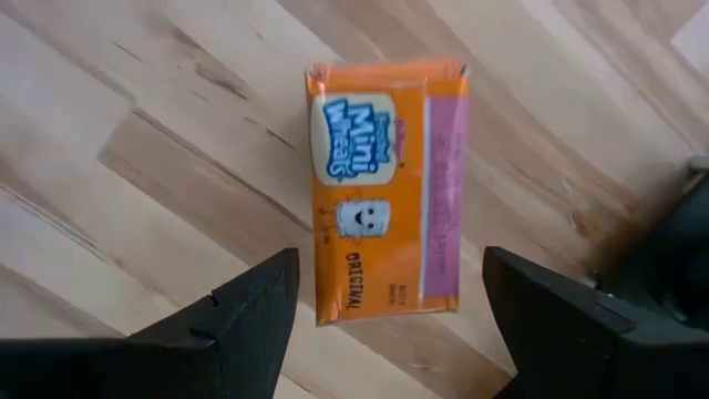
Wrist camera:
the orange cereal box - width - 0.040 m
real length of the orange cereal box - 0.068 m
